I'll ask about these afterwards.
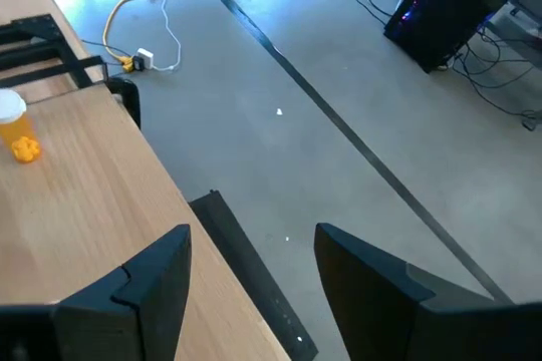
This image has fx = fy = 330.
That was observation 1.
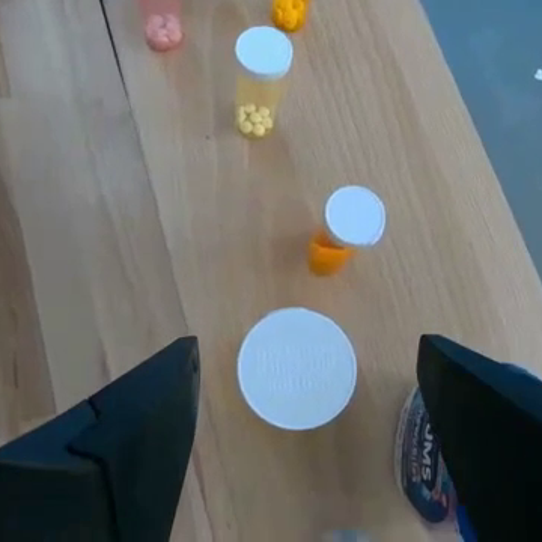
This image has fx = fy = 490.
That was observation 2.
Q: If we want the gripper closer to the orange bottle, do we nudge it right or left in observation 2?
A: right
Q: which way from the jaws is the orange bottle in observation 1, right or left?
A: left
